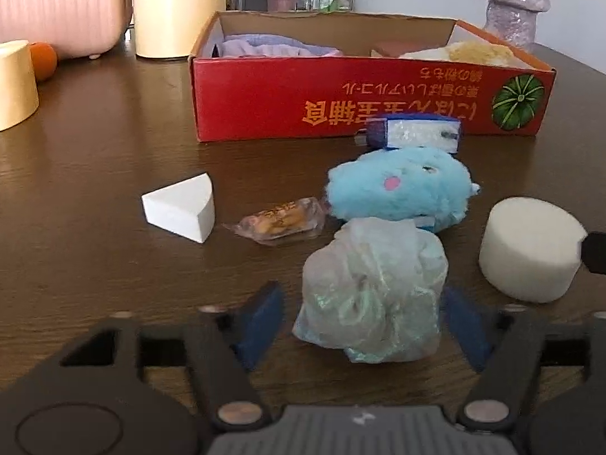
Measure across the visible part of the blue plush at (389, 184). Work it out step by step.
Real size ~ 8.6 cm
Opposite edges: (328, 176), (472, 195)
Size in pixels = sqrt((472 - 328)**2 + (195 - 176)**2) = 145 px
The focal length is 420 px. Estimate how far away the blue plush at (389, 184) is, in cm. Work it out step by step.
Distance = focal length * real size / size in pixels = 420 * 8.6 / 145 = 24.9 cm
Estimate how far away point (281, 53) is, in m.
0.402
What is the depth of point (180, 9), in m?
0.490
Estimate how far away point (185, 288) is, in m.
0.197
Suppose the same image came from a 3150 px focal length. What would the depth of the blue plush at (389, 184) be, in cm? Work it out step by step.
Distance = focal length * real size / size in pixels = 3150 * 8.6 / 145 = 186.8 cm
